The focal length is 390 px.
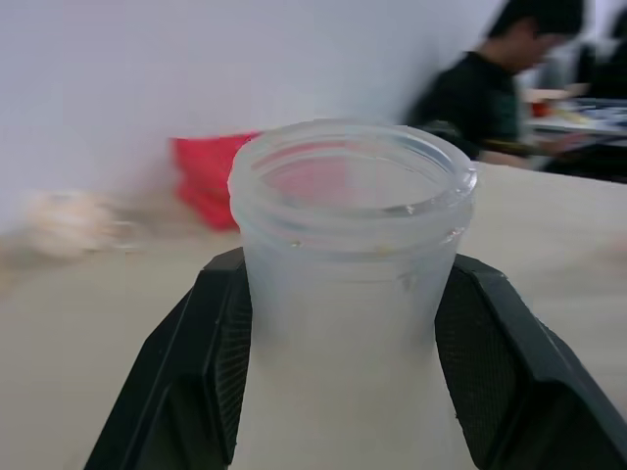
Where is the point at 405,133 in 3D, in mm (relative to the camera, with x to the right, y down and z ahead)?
(20, -22, 85)

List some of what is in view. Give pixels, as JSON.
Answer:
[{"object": "bottle", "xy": [352, 295]}]

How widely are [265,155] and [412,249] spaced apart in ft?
0.120

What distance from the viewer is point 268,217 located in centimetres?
6.5

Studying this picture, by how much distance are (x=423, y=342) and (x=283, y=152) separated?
0.166 ft

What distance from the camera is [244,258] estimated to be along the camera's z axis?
3.15 inches

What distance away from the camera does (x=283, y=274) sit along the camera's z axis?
2.72 inches

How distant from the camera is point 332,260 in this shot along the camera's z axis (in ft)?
0.210

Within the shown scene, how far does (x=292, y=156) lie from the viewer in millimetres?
84

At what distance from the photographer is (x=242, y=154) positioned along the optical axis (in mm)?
80

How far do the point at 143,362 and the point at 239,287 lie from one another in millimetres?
21

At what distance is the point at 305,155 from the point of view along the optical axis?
0.281 feet

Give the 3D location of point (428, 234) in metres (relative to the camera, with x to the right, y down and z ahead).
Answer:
(0.019, 0.000, 0.065)

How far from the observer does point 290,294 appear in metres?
0.071
